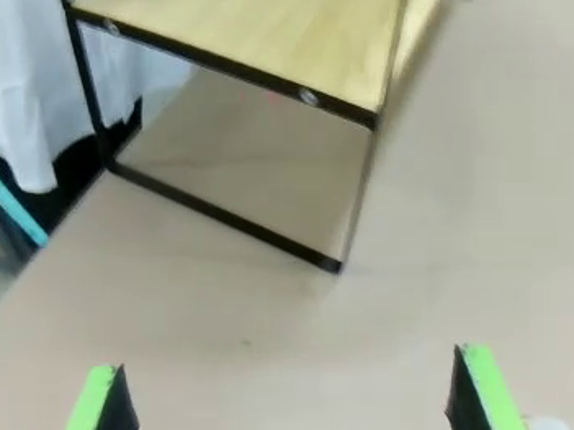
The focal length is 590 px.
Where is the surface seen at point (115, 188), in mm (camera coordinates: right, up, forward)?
(-135, 20, 455)

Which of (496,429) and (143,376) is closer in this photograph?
(496,429)

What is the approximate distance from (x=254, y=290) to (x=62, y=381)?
146mm

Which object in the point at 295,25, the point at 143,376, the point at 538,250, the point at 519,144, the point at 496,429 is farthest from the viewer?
the point at 519,144

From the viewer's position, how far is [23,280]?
40.4cm

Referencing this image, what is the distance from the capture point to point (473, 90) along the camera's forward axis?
1.770ft

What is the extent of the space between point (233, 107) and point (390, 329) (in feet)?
0.782

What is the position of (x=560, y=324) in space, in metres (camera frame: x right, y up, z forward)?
(0.203, -0.082, 0.405)

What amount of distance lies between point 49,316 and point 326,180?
235 millimetres

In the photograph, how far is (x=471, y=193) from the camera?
469mm

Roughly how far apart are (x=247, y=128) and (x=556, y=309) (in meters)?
0.290

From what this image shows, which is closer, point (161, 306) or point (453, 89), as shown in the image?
point (161, 306)

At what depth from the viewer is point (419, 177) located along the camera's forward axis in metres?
0.477

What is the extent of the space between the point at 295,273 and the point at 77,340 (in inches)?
6.25

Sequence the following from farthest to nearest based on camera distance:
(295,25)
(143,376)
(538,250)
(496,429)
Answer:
(538,250), (143,376), (295,25), (496,429)

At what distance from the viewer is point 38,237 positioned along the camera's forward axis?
0.686 metres

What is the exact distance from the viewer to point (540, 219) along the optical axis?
18.04 inches

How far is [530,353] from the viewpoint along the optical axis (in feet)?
1.284

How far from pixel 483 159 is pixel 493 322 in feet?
0.505

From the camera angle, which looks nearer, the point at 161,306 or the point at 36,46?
the point at 161,306

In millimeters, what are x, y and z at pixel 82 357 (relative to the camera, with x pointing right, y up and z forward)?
(-135, -96, 374)

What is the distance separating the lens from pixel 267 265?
0.424 m

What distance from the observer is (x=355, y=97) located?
0.295 m
